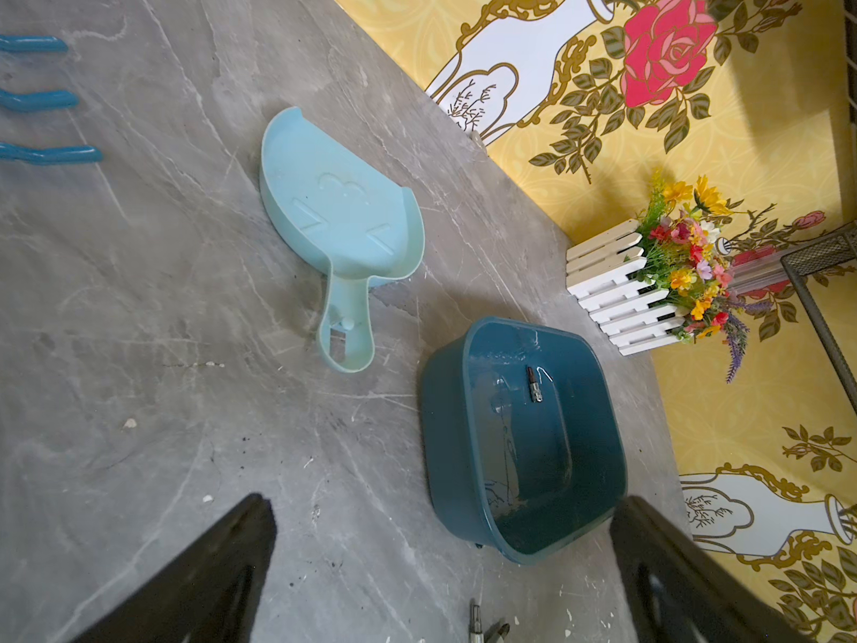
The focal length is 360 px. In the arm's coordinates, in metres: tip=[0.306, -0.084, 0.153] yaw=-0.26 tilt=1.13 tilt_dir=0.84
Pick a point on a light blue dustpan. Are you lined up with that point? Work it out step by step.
Light blue dustpan: pixel (344, 215)
Where the gripper would land, going straight down: (244, 511)
Error right in the image ≈ 0.031 m
Error up in the image ≈ 0.207 m
Image right, in the arm's axes = (cos(yaw), sin(yaw)) = (cos(-0.26), sin(-0.26)) = (0.966, -0.257)
Image up, in the arm's axes = (-sin(yaw), cos(yaw)) = (0.257, 0.966)
Move = error right × image right + error up × image up = 0.031 × (0.966, -0.257) + 0.207 × (0.257, 0.966) = (0.083, 0.192) m
Target = tip + move = (0.306, -0.084) + (0.083, 0.192) = (0.389, 0.108) m
Distance to move = √(0.083² + 0.192²) = 0.209 m
Lined up (within 0.02 m)? 0.209 ≥ 0.02, so no
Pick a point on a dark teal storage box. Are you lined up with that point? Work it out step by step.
Dark teal storage box: pixel (526, 463)
Where the gripper would land, going straight down: (244, 511)
Error right in the image ≈ 0.268 m
Error up in the image ≈ 0.040 m
Image right, in the arm's axes = (cos(yaw), sin(yaw)) = (cos(-0.26), sin(-0.26)) = (0.966, -0.257)
Image up, in the arm's axes = (-sin(yaw), cos(yaw)) = (0.257, 0.966)
Move = error right × image right + error up × image up = 0.268 × (0.966, -0.257) + 0.040 × (0.257, 0.966) = (0.269, -0.030) m
Target = tip + move = (0.306, -0.084) + (0.269, -0.030) = (0.575, -0.114) m
Distance to move = √(0.269² + (-0.030)²) = 0.271 m
Lined up (within 0.02 m)? 0.271 ≥ 0.02, so no
